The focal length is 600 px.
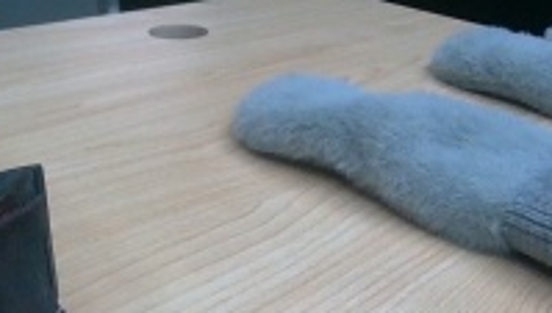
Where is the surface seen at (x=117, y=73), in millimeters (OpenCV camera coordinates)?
(-107, -56, 411)

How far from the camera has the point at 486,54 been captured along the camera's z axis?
0.392 meters

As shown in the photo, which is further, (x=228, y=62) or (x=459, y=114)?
(x=228, y=62)

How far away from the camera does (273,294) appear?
0.677 ft

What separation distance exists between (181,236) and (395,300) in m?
0.086

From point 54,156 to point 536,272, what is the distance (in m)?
0.223

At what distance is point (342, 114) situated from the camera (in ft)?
0.897

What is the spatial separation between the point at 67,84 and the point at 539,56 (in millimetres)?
298

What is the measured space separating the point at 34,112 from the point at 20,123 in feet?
0.053

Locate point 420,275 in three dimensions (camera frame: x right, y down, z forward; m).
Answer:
(0.053, 0.044, 0.220)

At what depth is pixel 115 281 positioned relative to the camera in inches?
8.29

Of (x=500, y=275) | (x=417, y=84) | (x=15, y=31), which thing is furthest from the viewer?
(x=15, y=31)

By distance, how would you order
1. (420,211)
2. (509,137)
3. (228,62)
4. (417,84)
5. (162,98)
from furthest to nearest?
(228,62) > (417,84) > (162,98) > (509,137) > (420,211)

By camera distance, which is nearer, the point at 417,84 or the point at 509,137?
the point at 509,137

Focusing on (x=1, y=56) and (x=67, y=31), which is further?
(x=67, y=31)

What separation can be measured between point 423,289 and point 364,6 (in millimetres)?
466

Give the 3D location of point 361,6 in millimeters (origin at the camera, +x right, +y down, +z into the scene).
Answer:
(90, -156, 629)

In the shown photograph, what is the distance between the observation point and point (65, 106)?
0.356 m

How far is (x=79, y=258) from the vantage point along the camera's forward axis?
22.1 cm

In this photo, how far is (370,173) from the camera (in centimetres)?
25.9

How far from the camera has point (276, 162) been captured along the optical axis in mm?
300

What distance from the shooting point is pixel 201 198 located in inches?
10.42
